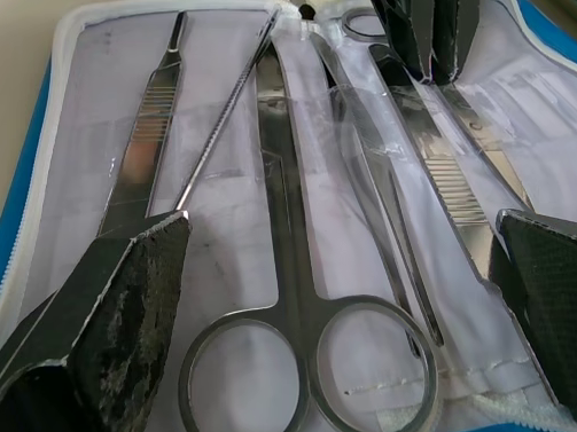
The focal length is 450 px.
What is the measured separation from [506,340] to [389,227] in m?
0.03

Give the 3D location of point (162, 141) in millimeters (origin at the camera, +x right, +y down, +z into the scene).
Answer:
(-32, -19, 113)

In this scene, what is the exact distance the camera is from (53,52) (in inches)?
5.27

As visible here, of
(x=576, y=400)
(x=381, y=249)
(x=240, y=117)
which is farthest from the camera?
(x=240, y=117)

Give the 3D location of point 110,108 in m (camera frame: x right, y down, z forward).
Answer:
(-0.048, -0.029, 0.121)

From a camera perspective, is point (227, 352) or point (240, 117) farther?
point (240, 117)

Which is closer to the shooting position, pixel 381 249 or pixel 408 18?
pixel 381 249

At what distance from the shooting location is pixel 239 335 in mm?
84

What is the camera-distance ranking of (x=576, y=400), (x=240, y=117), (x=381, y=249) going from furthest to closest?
(x=240, y=117) > (x=381, y=249) > (x=576, y=400)

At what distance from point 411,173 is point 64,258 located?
77 mm

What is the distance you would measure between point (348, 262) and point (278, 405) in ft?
0.10

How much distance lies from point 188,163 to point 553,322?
0.275 ft

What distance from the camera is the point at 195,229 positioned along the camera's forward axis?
0.10 metres

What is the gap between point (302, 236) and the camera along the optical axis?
96 mm

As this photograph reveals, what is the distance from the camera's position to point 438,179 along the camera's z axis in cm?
10.4

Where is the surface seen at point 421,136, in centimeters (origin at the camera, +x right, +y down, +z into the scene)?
(3.4, -2.0, 11.3)

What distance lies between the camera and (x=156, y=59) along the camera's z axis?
0.438ft

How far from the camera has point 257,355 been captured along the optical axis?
8.2cm

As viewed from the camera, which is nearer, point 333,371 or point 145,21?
point 333,371

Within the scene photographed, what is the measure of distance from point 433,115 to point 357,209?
0.127ft

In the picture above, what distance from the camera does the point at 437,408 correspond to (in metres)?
0.07

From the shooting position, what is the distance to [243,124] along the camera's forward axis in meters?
0.12

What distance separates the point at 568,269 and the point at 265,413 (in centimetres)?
5.5
